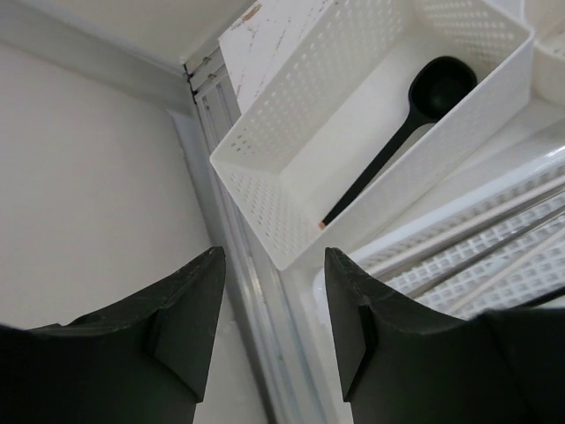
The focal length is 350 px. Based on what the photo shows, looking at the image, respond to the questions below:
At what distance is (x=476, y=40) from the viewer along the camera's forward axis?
0.755 ft

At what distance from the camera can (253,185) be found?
0.313 metres

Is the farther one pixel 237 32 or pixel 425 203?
pixel 237 32

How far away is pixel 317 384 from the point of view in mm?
339

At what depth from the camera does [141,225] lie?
0.421 meters

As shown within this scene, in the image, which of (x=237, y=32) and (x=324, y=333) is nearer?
(x=324, y=333)

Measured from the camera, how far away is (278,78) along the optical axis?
261 mm

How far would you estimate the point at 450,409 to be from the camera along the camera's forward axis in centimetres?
4.3

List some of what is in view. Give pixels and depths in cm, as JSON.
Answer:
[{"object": "rectangular box", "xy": [291, 132], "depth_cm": 32.3}, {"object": "dark spoon", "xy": [400, 134], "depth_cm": 28.5}]

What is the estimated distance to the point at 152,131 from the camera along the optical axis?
0.519 m

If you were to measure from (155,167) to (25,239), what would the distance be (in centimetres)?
20.6

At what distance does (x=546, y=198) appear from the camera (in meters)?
0.238

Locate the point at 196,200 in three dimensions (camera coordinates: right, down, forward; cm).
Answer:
(-13.3, -2.4, 51.9)

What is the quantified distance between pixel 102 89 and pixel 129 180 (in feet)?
0.490

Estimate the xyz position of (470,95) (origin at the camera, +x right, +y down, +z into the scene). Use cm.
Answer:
(9.8, -6.4, 18.2)

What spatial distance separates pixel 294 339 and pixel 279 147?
0.199 m

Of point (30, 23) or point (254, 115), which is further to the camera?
point (30, 23)

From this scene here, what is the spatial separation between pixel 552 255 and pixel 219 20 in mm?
446
